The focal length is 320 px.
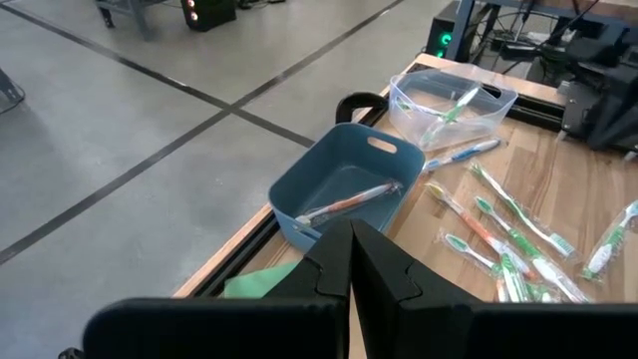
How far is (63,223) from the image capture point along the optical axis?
1.475 meters

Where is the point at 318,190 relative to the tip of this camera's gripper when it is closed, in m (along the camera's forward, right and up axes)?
(0.375, -0.014, 0.006)

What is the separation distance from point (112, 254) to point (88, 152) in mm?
807

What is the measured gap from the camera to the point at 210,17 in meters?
3.085

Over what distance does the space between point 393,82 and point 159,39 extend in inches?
120.34

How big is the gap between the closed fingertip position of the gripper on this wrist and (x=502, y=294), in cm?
33.9

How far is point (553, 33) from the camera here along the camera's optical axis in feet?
7.987

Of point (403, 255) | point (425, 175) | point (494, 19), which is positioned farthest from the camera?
point (494, 19)

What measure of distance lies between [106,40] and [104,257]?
2.458 meters

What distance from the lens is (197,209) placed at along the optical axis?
1551mm

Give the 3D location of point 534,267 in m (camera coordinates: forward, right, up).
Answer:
(0.397, 0.265, -0.106)

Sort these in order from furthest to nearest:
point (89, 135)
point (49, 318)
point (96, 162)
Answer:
point (89, 135) → point (96, 162) → point (49, 318)

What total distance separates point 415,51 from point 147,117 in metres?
2.227

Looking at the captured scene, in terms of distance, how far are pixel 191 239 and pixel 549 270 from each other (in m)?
1.355

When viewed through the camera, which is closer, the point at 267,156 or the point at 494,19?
the point at 267,156

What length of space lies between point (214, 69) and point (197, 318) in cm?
280.6

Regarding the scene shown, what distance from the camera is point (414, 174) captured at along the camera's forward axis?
0.454m

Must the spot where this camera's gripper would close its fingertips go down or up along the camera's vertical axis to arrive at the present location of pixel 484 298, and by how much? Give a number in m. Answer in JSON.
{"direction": "down", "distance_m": 0.119}

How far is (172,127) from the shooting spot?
2.012 meters

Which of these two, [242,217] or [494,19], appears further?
[494,19]

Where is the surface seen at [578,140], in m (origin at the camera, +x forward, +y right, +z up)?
(0.597, 0.482, 0.079)

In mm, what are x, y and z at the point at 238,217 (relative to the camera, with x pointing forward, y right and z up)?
(1517, -386, -167)

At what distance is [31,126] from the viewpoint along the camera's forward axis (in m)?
1.991

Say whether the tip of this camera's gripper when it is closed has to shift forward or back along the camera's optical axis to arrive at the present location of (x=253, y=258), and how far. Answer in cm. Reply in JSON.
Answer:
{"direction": "forward", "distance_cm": 30.1}

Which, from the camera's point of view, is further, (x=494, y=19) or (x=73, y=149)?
(x=494, y=19)

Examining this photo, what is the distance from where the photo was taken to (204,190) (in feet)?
5.371

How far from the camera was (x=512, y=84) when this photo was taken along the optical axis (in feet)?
2.426
